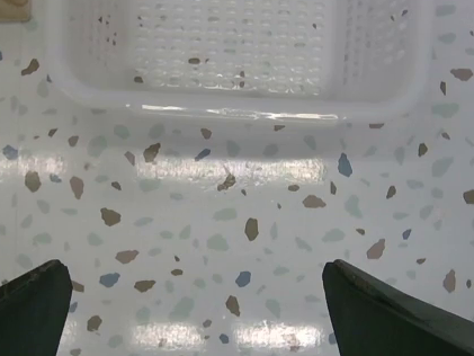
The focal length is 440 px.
Sideways adjustment for the white basket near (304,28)?

Roughly 97 mm to the right for the white basket.

find the forward offset of the white basket from the fingertips along the approach axis

The white basket: 306 mm.

